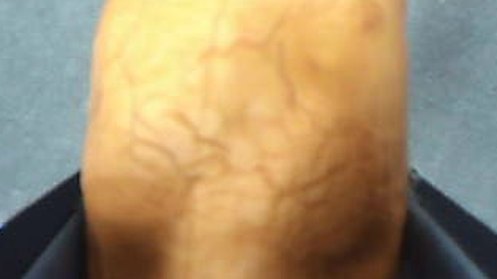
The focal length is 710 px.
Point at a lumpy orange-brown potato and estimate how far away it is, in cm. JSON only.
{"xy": [246, 142], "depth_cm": 8.9}
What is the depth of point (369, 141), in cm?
9.6
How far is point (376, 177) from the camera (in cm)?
9.8
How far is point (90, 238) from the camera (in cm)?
10.3
